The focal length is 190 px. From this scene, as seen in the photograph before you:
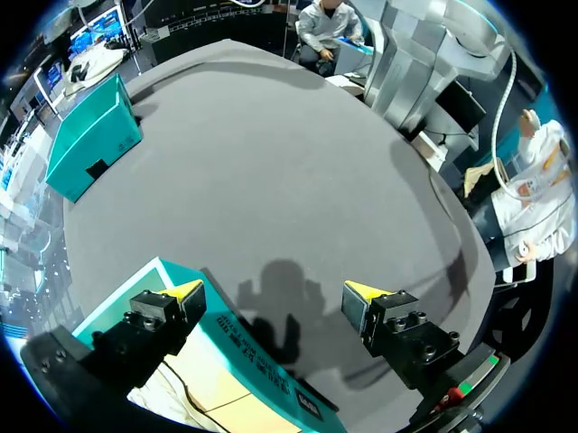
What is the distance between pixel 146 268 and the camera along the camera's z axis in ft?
0.499

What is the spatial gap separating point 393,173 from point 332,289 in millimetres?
300

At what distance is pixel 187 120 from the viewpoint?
0.413m

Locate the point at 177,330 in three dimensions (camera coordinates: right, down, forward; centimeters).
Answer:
(-4.8, 5.3, 6.6)

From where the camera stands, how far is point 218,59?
56.9cm

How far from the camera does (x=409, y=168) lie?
1.320 feet

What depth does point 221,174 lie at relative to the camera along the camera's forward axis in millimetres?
356

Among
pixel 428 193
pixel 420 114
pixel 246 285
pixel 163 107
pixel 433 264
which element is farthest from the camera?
pixel 420 114

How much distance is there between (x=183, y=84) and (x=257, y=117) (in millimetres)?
371

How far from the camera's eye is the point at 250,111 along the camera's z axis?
16.98 inches

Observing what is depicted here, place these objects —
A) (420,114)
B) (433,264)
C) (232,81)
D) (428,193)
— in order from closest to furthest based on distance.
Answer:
(433,264) < (428,193) < (232,81) < (420,114)

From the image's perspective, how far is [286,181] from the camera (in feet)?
1.178

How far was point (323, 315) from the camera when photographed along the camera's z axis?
0.901ft

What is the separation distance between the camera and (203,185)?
345 millimetres

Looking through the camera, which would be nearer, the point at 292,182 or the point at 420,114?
the point at 292,182

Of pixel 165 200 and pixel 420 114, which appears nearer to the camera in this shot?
pixel 165 200

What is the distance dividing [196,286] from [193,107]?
1.715ft

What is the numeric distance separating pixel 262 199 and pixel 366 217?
0.654 feet

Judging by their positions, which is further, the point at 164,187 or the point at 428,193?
the point at 428,193

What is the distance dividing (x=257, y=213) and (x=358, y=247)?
18.9cm

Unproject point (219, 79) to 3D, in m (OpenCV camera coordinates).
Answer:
(-0.211, -0.456, 0.496)

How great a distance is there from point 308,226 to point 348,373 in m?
0.283

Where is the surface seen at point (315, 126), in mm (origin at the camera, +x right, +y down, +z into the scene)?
(79, -216, 422)
